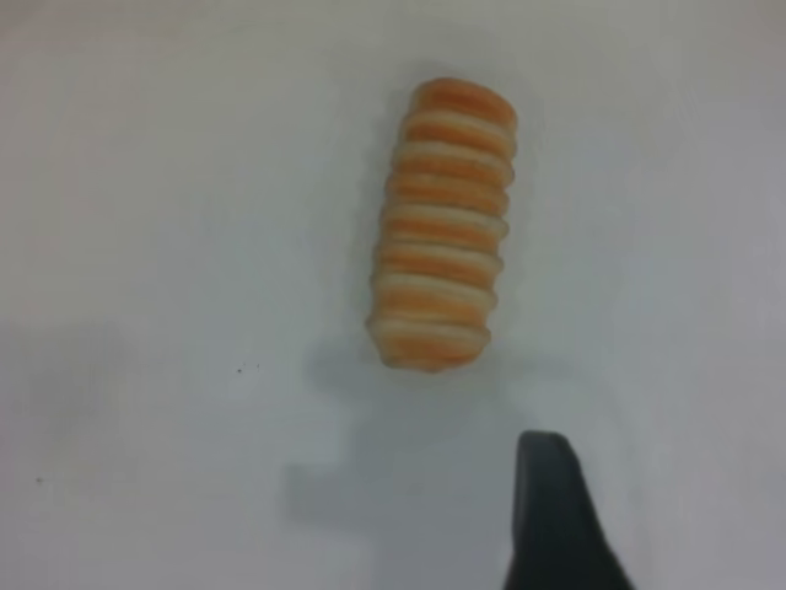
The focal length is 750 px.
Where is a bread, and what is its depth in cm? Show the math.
Position in the image: (443, 228)
Edge pixels: (423, 370), (464, 82)
Apparent span = sqrt((464 - 423)^2 + (370 - 82)^2) = 291 px
Physical span: about 14.2 cm
Distance from the camera = focal length * physical span / apparent span = 750 * 14.2 / 291 = 36.6 cm
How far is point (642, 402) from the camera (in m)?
0.400
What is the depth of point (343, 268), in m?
0.384
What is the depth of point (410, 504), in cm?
37.6
